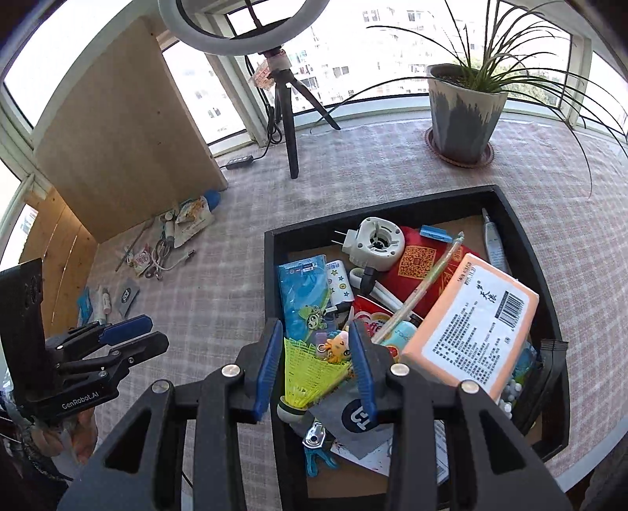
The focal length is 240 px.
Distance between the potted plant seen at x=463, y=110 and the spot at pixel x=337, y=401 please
379 millimeters
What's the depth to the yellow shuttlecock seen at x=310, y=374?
196 millimeters
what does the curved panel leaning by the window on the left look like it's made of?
wood or a wood-like board
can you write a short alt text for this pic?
A black gripper hovers over a bin full of assorted small items on a cloth-covered table by a window.
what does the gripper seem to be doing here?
It seems to be reaching into a bin of mixed items to pick something out.
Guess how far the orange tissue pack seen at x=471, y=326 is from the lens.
148 millimeters
